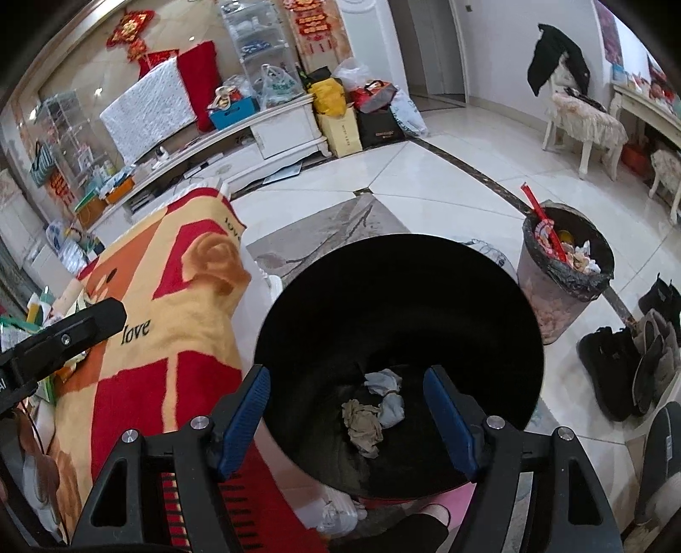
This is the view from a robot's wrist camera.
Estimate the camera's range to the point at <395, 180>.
1.221m.

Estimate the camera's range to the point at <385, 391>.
0.341m.

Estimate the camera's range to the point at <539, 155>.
1.199m.

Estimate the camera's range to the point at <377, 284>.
0.251m.

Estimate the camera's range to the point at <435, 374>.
0.103m.

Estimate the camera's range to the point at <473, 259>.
0.194m.

